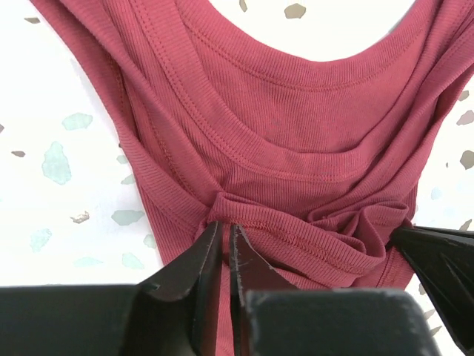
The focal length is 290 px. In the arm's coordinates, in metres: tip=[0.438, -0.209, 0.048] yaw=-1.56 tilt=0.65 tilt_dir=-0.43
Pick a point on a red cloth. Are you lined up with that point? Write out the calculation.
Red cloth: at (305, 152)
Spot straight below the gripper: (211, 206)
Gap right in the image ≈ 0.064 m
Gap up in the image ≈ 0.031 m
Image right, in the arm's axes = (cos(yaw), sin(yaw)) = (cos(-1.56), sin(-1.56)) = (0.011, -1.000)
Image up, in the arm's axes = (-sin(yaw), cos(yaw)) = (1.000, 0.011)
Move = gap right · image right + gap up · image up = 0.064 · (0.011, -1.000) + 0.031 · (1.000, 0.011) = (0.032, -0.064) m
Goal = tip + move = (0.438, -0.209) + (0.032, -0.064) = (0.470, -0.273) m
Length of the move = √(0.032² + (-0.064)²) = 0.072 m
Lined up (within 0.02 m)? 0.072 ≥ 0.02, so no
